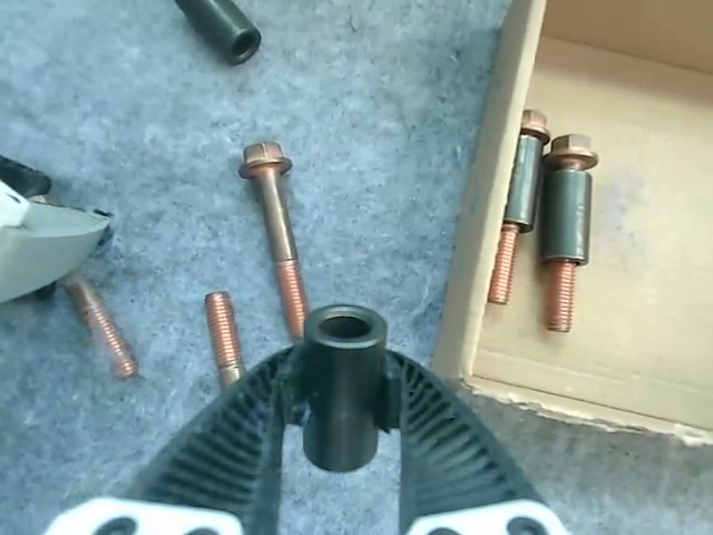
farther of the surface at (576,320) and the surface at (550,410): the surface at (576,320)
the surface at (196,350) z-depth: 191mm
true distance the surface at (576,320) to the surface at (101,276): 185mm
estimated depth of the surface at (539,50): 217mm
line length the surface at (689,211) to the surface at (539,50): 92mm
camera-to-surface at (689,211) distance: 208mm
